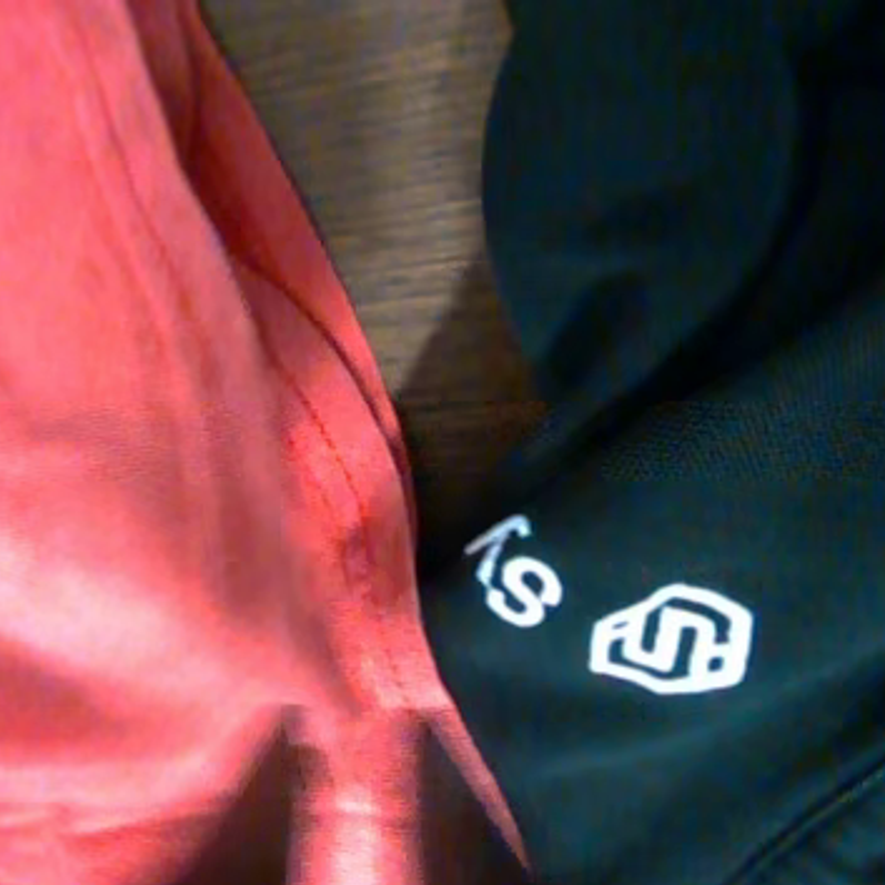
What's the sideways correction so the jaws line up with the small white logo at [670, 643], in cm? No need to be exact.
5 cm right
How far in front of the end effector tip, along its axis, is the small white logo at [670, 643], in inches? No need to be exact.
about 1 in
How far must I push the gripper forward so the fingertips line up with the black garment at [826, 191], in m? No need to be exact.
about 0.03 m
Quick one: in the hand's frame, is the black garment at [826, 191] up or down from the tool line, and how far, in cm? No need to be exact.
6 cm up
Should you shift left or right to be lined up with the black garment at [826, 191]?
right
